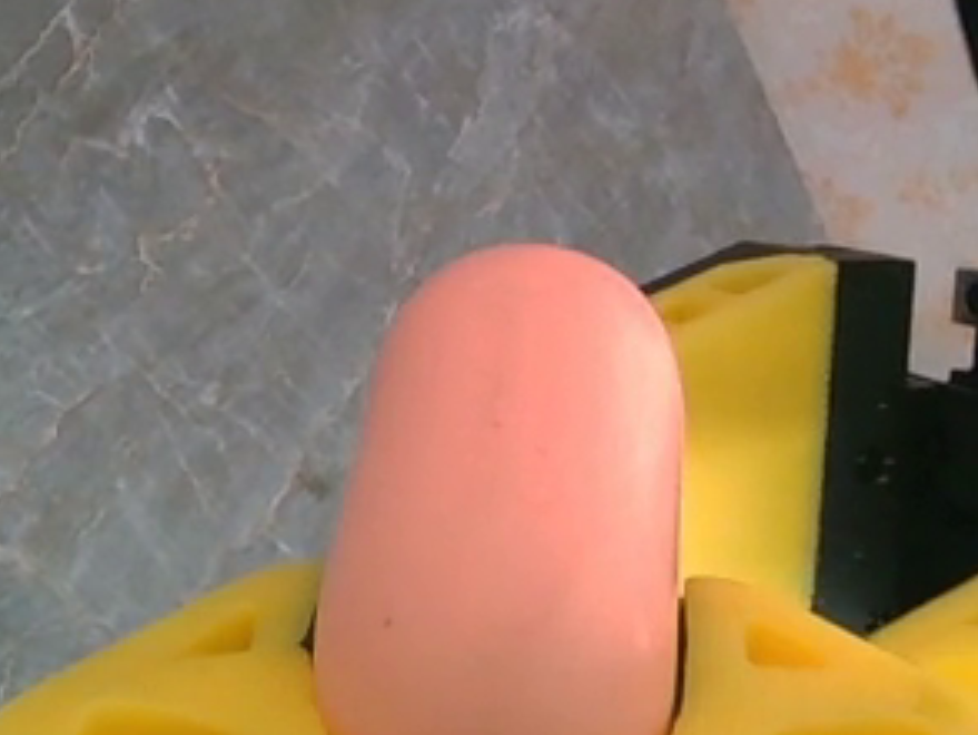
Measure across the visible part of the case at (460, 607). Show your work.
Actual size ≈ 2.0 cm
Edge pixels: (319, 603), (679, 614)
Size in the image = √((679 − 319)² + (614 − 603)²) = 360 px
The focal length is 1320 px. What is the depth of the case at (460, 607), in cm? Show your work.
Distance from the camera = focal length × actual size / size in the image = 1320 × 2.0 / 360 = 7.3 cm
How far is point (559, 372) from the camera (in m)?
0.078
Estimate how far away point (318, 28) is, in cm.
38.5
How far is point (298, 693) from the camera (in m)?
0.072
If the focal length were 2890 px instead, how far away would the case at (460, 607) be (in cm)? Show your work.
Distance from the camera = focal length × actual size / size in the image = 2890 × 2.0 / 360 = 16.1 cm
